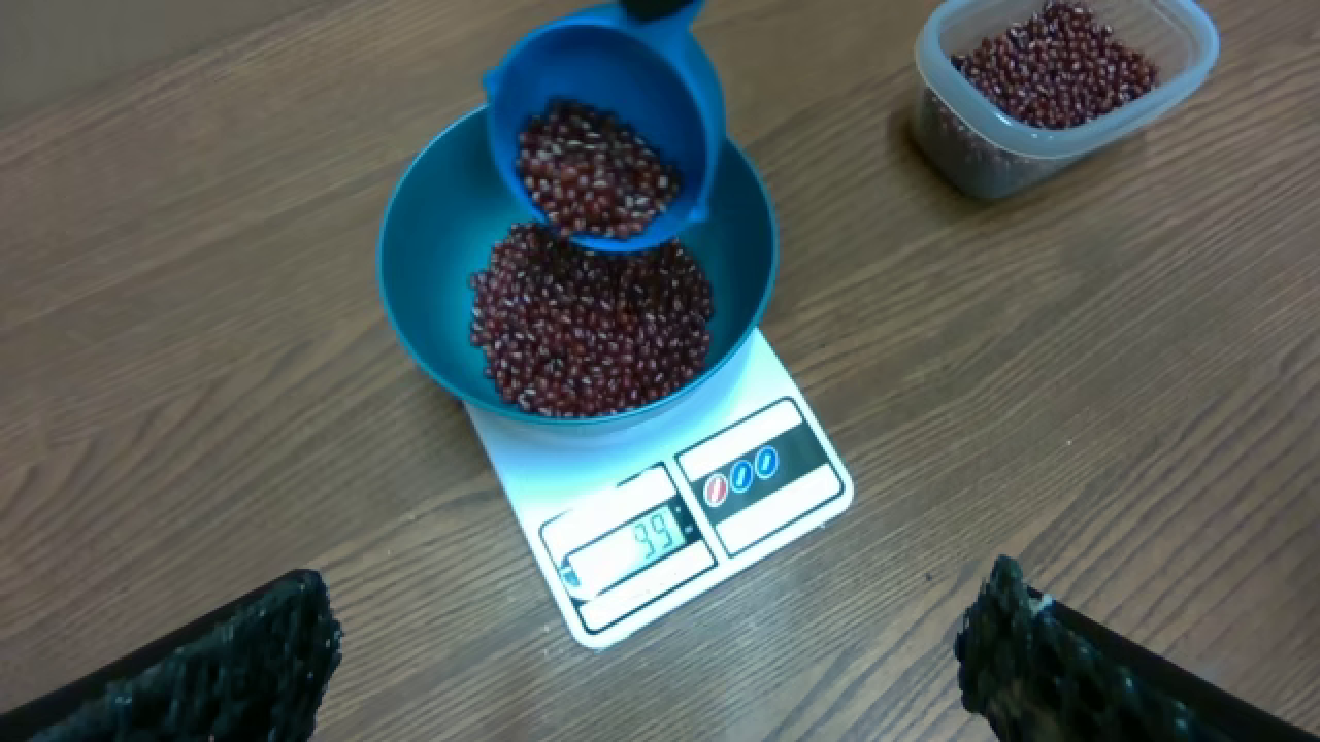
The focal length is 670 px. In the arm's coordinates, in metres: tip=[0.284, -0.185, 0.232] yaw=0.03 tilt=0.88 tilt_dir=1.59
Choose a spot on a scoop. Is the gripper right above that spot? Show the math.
Scoop: pixel (607, 60)
Going straight down, the gripper lands at: (648, 654)
Gap right in the image ≈ -0.020 m
Gap up in the image ≈ 0.204 m
Image right, in the arm's axes = (cos(yaw), sin(yaw)) = (cos(0.03), sin(0.03)) = (1.000, 0.030)
Image up, in the arm's axes = (-sin(yaw), cos(yaw)) = (-0.030, 1.000)
Move = gap right * image right + gap up * image up = -0.020 * (1.000, 0.030) + 0.204 * (-0.030, 1.000) = (-0.026, 0.203) m
New position = tip + move = (0.284, -0.185) + (-0.026, 0.203) = (0.258, 0.018) m
Distance to move = sqrt((-0.026)^2 + 0.203^2) = 0.205 m
Lined up (within 0.02 m)? 0.205 >= 0.02, so no
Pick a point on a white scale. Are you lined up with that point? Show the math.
White scale: pixel (656, 501)
Going straight down, the gripper lands at: (648, 654)
Gap right in the image ≈ 0.002 m
Gap up in the image ≈ 0.068 m
Image right, in the arm's axes = (cos(yaw), sin(yaw)) = (cos(0.03), sin(0.03)) = (1.000, 0.030)
Image up, in the arm's axes = (-sin(yaw), cos(yaw)) = (-0.030, 1.000)
Move = gap right * image right + gap up * image up = 0.002 * (1.000, 0.030) + 0.068 * (-0.030, 1.000) = (0.000, 0.068) m
New position = tip + move = (0.284, -0.185) + (0.000, 0.068) = (0.284, -0.117) m
Distance to move = sqrt(0.000^2 + 0.068^2) = 0.068 m
Lined up (within 0.02 m)? 0.068 >= 0.02, so no
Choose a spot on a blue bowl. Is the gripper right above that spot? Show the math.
Blue bowl: pixel (450, 215)
Going straight down, the gripper lands at: (648, 654)
Gap right in the image ≈ -0.100 m
Gap up in the image ≈ 0.194 m
Image right, in the arm's axes = (cos(yaw), sin(yaw)) = (cos(0.03), sin(0.03)) = (1.000, 0.030)
Image up, in the arm's axes = (-sin(yaw), cos(yaw)) = (-0.030, 1.000)
Move = gap right * image right + gap up * image up = -0.100 * (1.000, 0.030) + 0.194 * (-0.030, 1.000) = (-0.106, 0.191) m
New position = tip + move = (0.284, -0.185) + (-0.106, 0.191) = (0.178, 0.006) m
Distance to move = sqrt((-0.106)^2 + 0.191^2) = 0.218 m
Lined up (within 0.02 m)? 0.218 >= 0.02, so no
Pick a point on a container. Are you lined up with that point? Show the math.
Container: pixel (993, 153)
Going straight down, the gripper lands at: (648, 654)
Gap right in the image ≈ 0.185 m
Gap up in the image ≈ 0.256 m
Image right, in the arm's axes = (cos(yaw), sin(yaw)) = (cos(0.03), sin(0.03)) = (1.000, 0.030)
Image up, in the arm's axes = (-sin(yaw), cos(yaw)) = (-0.030, 1.000)
Move = gap right * image right + gap up * image up = 0.185 * (1.000, 0.030) + 0.256 * (-0.030, 1.000) = (0.177, 0.262) m
New position = tip + move = (0.284, -0.185) + (0.177, 0.262) = (0.461, 0.077) m
Distance to move = sqrt(0.177^2 + 0.262^2) = 0.316 m
Lined up (within 0.02 m)? 0.316 >= 0.02, so no
